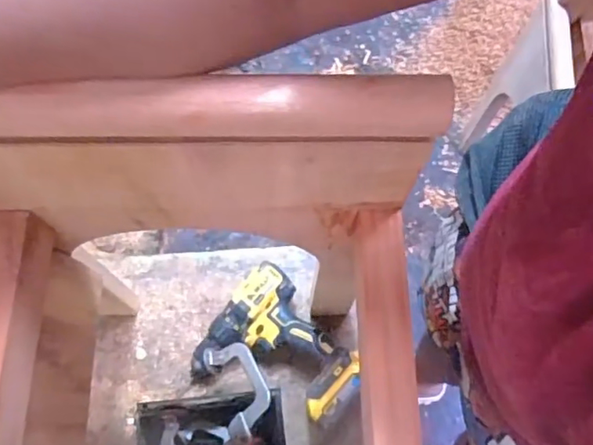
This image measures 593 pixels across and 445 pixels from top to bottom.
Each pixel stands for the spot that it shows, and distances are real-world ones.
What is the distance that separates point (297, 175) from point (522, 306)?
16.3cm

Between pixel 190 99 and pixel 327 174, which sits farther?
pixel 327 174

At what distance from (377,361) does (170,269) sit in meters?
0.522

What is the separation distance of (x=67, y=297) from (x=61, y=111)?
279mm

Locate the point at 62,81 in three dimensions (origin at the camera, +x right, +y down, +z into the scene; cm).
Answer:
(-12.5, -7.5, 29.0)

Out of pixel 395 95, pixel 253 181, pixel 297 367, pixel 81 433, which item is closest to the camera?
pixel 395 95

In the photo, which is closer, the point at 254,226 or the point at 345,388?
the point at 254,226

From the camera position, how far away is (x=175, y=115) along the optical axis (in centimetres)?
30.2

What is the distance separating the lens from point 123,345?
2.659ft

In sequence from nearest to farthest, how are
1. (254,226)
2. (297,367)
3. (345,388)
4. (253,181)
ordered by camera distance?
(253,181) < (254,226) < (345,388) < (297,367)

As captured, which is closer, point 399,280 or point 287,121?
point 287,121

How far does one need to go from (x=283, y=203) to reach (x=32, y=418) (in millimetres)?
289

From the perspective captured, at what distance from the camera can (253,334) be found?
0.774 m

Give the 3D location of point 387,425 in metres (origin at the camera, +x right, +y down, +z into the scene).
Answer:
(0.062, 0.139, 0.373)

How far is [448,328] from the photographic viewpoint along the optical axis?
0.622 meters

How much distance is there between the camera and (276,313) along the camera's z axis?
0.776 metres

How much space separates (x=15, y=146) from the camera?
326 mm

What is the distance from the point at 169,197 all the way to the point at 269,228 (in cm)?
9.7

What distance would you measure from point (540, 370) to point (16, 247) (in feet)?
1.220

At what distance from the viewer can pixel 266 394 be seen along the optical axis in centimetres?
68.3

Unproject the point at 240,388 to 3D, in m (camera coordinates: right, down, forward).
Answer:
(-0.081, 0.242, 0.791)

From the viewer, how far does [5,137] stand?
0.315 m

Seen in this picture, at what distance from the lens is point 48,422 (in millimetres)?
484
